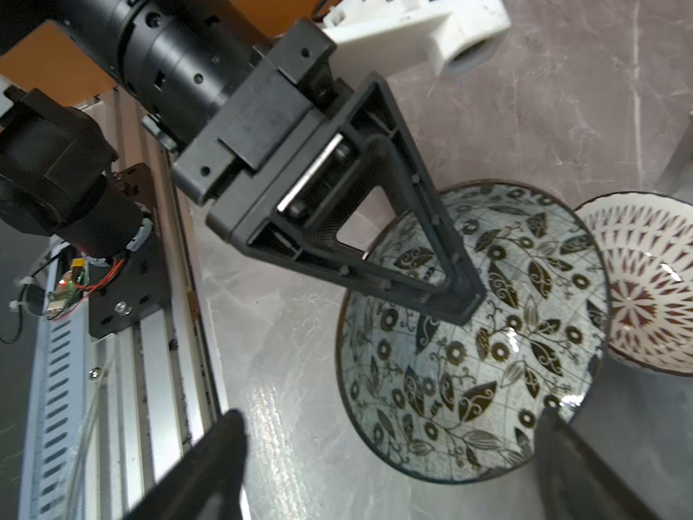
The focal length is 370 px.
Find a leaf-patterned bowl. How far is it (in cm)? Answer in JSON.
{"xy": [447, 390], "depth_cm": 17.2}
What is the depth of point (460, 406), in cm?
17.0
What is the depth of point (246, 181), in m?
0.115
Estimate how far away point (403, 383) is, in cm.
16.5
